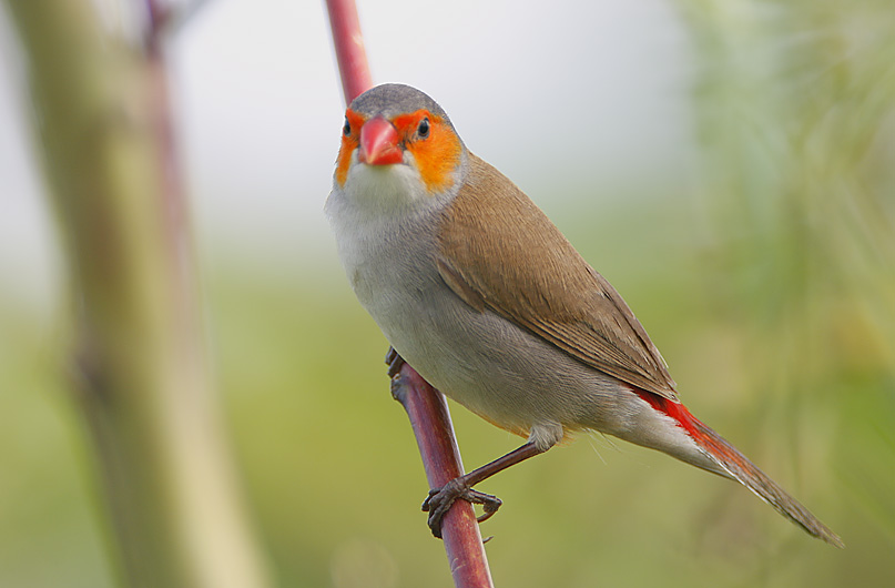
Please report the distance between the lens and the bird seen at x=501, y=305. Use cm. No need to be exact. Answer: 19 cm
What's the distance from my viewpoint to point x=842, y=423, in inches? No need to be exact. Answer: 6 in
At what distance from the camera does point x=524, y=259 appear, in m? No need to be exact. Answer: 0.19 m
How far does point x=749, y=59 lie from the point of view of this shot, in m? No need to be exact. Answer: 0.16 m
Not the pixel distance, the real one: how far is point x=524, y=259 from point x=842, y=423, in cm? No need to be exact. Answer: 5 cm
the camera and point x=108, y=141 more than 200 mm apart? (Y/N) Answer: N
